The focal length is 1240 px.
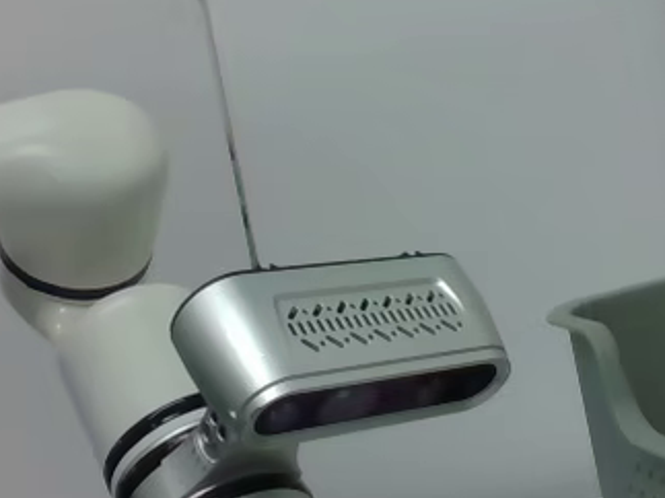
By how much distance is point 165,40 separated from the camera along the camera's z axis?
84.5 cm

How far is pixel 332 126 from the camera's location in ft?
2.860

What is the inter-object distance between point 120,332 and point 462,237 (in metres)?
0.441

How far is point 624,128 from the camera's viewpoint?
90.9 cm

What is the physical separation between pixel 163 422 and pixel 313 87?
45.0cm

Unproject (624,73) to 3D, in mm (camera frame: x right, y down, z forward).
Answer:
(212, -128, 904)

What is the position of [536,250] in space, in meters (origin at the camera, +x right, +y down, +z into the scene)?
(0.149, 0.001, 0.907)

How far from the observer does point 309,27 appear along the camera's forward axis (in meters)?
0.862

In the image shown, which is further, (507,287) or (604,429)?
(507,287)

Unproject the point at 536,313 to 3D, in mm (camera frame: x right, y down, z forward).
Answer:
(150, 48, 911)

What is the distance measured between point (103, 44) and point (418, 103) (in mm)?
220

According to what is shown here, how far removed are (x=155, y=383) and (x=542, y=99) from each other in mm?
504

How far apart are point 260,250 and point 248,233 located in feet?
0.047

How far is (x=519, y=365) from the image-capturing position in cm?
91.2

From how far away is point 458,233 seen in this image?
0.895m

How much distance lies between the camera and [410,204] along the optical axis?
0.887 meters

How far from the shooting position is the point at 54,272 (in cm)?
50.9

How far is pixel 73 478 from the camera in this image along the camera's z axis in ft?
2.799

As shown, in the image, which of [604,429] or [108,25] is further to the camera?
[108,25]

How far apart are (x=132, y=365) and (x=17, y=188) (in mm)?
82
